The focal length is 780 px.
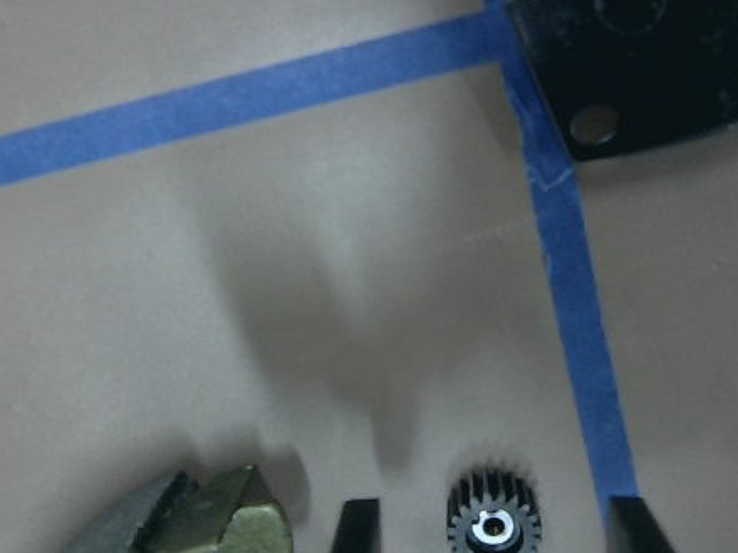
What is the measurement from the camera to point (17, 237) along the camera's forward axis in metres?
0.175

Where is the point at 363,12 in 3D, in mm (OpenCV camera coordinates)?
(-1, -53, 155)

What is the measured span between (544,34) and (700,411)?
92mm

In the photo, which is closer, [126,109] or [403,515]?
[126,109]

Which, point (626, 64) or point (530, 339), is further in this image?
point (530, 339)

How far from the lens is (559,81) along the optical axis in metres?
0.146

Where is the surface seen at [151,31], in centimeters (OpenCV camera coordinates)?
(-4.4, -5.0, 16.0)

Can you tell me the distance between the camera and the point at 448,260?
16.8cm

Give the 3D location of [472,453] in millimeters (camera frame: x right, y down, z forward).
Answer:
(24, 41, 181)

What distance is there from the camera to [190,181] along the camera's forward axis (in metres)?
0.169

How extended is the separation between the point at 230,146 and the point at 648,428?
11.2cm

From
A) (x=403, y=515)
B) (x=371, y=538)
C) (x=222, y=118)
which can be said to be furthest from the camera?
(x=403, y=515)

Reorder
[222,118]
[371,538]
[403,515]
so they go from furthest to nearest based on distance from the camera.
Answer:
[403,515], [222,118], [371,538]

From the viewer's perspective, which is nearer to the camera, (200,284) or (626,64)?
(626,64)

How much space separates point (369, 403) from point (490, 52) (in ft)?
0.269

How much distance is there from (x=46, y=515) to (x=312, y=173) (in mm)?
107

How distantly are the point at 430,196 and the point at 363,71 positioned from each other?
0.029 m

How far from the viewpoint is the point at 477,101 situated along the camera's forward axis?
158 millimetres

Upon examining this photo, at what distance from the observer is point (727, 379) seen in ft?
0.558

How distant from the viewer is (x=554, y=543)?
7.31 inches

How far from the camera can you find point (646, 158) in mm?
158

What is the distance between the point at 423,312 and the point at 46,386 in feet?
0.290

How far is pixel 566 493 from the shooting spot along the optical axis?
0.596ft
